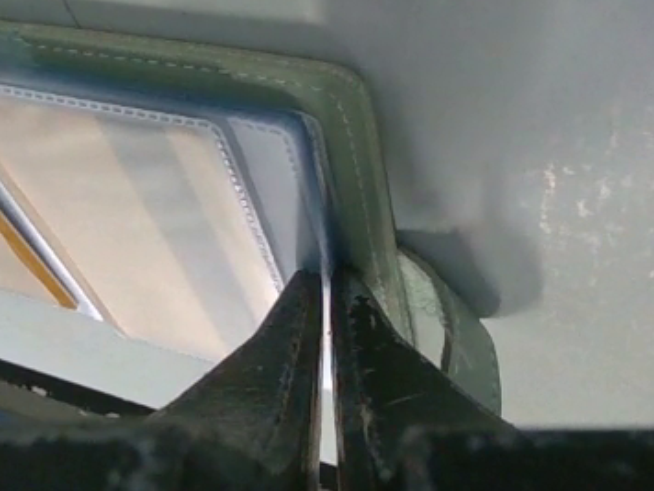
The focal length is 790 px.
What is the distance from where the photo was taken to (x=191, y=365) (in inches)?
9.15

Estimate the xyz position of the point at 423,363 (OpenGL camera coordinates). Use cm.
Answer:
(1.2, -1.4, -9.8)

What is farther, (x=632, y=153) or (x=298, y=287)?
(x=298, y=287)

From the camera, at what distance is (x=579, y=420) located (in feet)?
0.562

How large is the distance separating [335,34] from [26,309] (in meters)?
0.179

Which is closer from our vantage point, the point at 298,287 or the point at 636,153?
the point at 636,153

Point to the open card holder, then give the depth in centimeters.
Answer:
(149, 45), 11.7 centimeters

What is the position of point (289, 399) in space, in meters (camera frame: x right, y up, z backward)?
(-0.004, -0.017, -0.087)

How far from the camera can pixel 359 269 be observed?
13.5 cm

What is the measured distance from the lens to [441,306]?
141 mm

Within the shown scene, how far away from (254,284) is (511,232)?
52mm

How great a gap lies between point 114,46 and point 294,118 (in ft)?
0.104

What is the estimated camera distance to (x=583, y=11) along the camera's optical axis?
0.286 ft

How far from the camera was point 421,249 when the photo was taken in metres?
0.139

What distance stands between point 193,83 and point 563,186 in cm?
5.6

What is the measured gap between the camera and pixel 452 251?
0.136 meters

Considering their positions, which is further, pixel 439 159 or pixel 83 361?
pixel 83 361

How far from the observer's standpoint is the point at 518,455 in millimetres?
34
